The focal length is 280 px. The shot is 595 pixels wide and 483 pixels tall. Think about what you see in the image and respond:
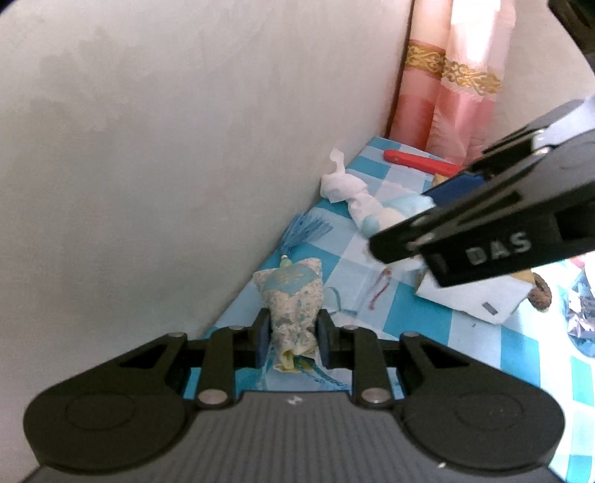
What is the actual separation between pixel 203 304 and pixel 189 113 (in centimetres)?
11.8

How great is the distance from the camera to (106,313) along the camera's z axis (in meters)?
0.096

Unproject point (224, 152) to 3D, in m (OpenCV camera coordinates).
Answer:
(-0.036, -0.050, 0.133)

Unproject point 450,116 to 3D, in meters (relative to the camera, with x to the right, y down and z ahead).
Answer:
(0.317, -0.270, 0.452)

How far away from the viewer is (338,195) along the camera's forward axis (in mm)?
288

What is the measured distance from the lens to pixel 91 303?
0.285 feet

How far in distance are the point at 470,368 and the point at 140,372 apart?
0.307 ft

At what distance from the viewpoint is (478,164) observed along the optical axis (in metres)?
0.140

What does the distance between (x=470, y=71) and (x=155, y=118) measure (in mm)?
555

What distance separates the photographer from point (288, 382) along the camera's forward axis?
16.0 cm

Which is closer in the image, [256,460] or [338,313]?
[256,460]

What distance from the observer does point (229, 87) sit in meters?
0.112

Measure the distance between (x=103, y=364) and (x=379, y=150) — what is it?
0.471 meters

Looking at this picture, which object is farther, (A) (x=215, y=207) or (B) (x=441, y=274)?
(A) (x=215, y=207)

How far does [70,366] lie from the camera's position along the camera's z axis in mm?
80

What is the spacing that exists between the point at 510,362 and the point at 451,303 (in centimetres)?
8.1

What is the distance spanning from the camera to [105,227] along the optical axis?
0.275ft

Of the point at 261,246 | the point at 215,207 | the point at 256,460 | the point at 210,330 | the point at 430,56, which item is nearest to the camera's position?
the point at 256,460

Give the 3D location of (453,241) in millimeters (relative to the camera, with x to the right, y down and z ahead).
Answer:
(45, -2, 69)

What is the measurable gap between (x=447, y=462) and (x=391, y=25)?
494 mm

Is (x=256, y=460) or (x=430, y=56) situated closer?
(x=256, y=460)

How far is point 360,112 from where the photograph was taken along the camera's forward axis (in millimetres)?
343

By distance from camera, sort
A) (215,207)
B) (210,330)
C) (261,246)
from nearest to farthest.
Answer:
(215,207) < (210,330) < (261,246)
